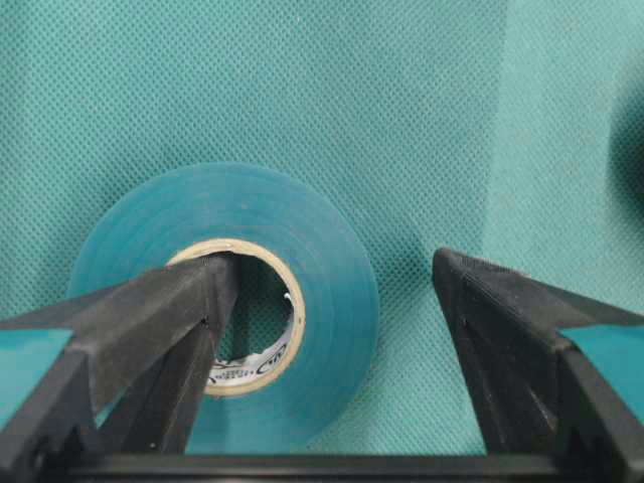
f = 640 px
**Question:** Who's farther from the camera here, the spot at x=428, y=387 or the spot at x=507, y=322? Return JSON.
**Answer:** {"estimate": "spot at x=428, y=387"}

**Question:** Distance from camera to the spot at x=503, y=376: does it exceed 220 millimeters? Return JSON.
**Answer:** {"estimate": false}

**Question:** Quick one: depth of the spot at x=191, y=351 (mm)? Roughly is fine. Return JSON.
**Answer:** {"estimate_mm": 139}

